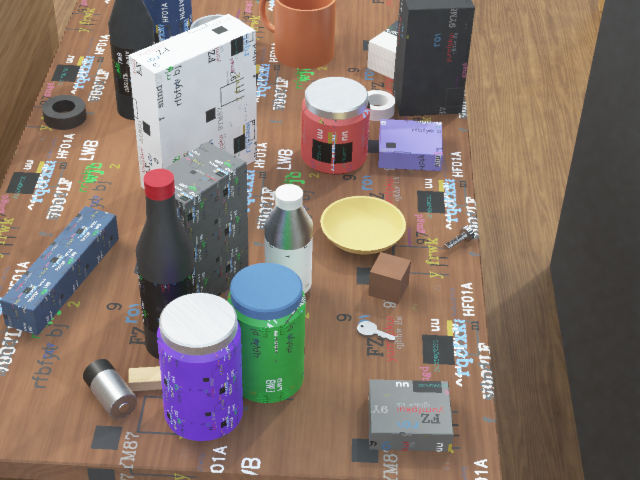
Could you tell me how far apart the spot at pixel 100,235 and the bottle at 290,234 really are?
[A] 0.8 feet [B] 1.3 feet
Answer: A
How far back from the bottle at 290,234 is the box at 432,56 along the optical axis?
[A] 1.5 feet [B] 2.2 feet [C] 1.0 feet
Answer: C
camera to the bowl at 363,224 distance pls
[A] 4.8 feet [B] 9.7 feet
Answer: A
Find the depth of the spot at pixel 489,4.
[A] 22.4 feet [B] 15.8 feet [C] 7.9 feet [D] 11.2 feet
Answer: D
